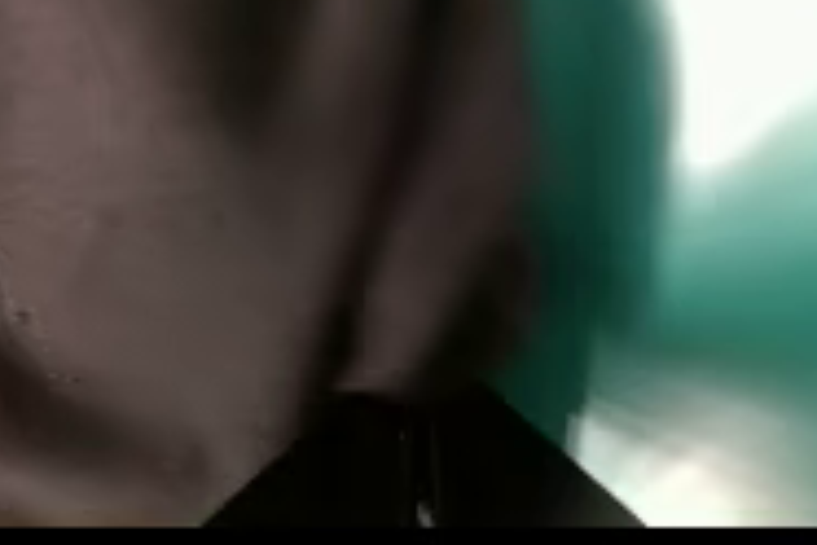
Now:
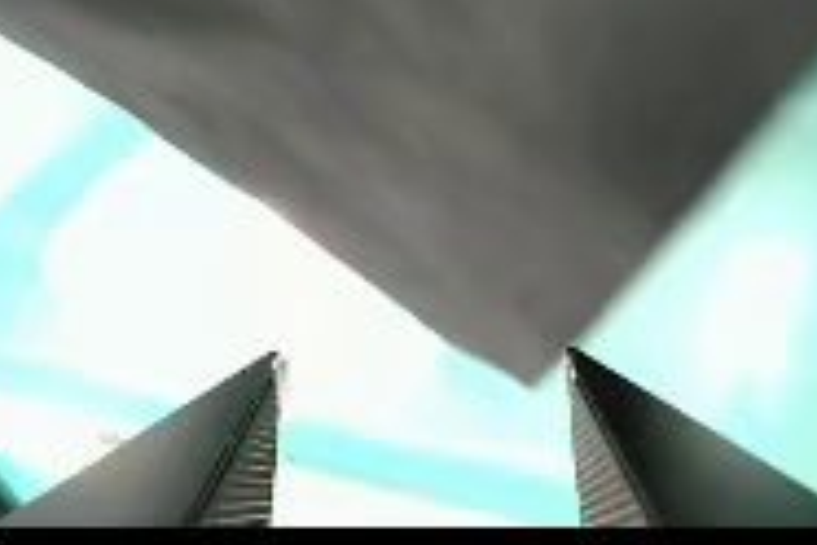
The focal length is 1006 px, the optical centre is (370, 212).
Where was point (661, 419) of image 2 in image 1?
on the gripper
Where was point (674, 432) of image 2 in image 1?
on the gripper
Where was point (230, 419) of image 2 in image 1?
on the gripper
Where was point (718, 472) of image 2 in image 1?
on the gripper
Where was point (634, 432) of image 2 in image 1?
on the gripper
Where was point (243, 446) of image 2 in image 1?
on the gripper
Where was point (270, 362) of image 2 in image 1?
on the gripper
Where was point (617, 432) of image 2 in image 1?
on the gripper
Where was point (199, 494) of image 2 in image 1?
on the gripper
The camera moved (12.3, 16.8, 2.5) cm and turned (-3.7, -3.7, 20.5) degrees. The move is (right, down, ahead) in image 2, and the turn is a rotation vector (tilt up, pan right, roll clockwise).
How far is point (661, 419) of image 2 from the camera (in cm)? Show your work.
In image 1: it moves with the camera, so can't triangulate
Estimated depth ≈ 13.2 cm
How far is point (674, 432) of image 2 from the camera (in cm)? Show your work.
In image 1: it moves with the camera, so can't triangulate
Estimated depth ≈ 12.7 cm
